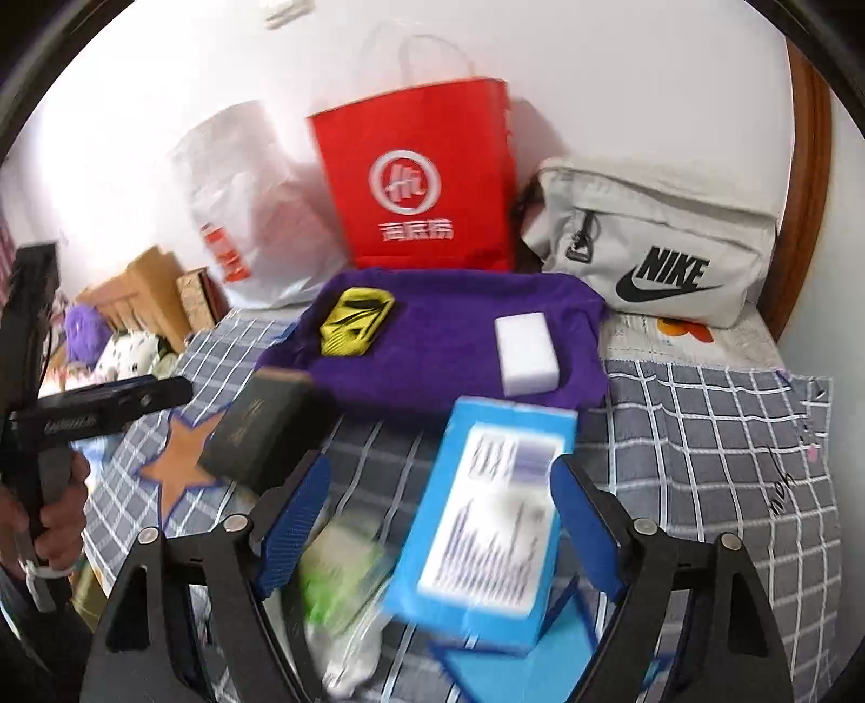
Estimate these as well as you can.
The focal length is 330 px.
Query: The blue box seen at x=492, y=519 is fixed in place; which horizontal direction should the grey Nike bag seen at x=654, y=249 be shifted to reach it?
Result: Left.
Query: In this gripper camera view, is the white sponge block seen at x=527, y=355 too wide to fit between fingers that open to 0.1 metres? Yes or no?
Result: No.
Query: Reply with right or left: which side of the grey Nike bag seen at x=654, y=249 is the red paper bag seen at x=417, y=179 on in the image?
Result: Left.
Query: Someone wants to drag the purple towel seen at x=449, y=346 to the grey Nike bag seen at x=654, y=249. Do they drag it right or left in the picture?
Result: Right.
Query: Is the red paper bag seen at x=417, y=179 located up or down from the white sponge block seen at x=527, y=355, as seen in the picture?
Result: Up.
Query: From the camera's point of view, does the blue box seen at x=492, y=519 need to move closer or farther to get to the purple towel seen at x=449, y=346?
Result: Farther.
Query: In the camera image, is the blue box seen at x=492, y=519 up or down from the red paper bag seen at x=417, y=179?
Result: Down.
Query: To be at the white sponge block seen at x=527, y=355, must the blue box seen at x=492, y=519 go farther from the camera or closer to it?
Result: Farther.
